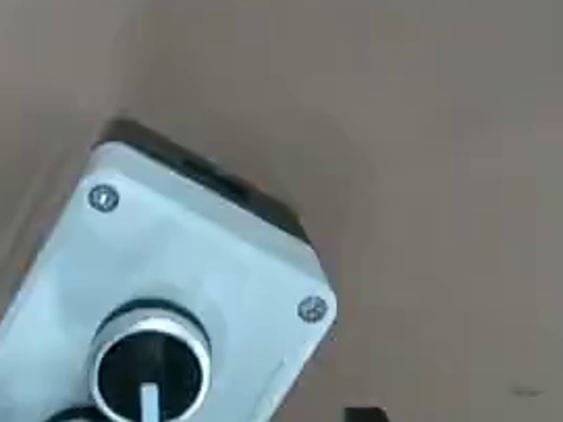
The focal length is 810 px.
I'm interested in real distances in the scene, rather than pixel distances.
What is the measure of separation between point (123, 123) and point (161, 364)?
0.089m

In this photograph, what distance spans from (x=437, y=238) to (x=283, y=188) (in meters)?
0.054

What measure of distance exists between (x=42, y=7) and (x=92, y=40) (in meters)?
0.018

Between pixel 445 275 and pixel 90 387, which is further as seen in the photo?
pixel 445 275

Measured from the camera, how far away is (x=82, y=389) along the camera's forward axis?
0.196 meters

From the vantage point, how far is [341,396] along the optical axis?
0.286m

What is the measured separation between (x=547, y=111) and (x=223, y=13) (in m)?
0.109

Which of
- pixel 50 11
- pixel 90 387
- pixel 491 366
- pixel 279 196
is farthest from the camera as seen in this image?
pixel 491 366

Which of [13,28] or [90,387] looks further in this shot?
[13,28]

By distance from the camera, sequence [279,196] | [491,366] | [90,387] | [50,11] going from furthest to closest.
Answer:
[491,366] → [279,196] → [50,11] → [90,387]

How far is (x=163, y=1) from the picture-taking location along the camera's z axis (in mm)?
239

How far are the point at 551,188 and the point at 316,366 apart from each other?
9.8 cm

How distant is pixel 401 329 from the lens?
0.282 m

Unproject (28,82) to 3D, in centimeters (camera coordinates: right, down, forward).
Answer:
(-7.8, -4.0, 24.1)

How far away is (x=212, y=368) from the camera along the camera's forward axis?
0.654 feet

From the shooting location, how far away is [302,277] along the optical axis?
0.649 ft

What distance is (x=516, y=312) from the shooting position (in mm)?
285

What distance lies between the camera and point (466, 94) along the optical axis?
0.259 meters

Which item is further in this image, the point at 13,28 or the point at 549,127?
the point at 549,127

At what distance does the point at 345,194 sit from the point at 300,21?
5.8cm

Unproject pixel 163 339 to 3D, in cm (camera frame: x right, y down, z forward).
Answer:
(-2.8, 2.9, 18.6)

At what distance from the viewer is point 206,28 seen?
24.3 cm

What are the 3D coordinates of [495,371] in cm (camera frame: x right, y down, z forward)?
(7.3, 5.5, 29.1)
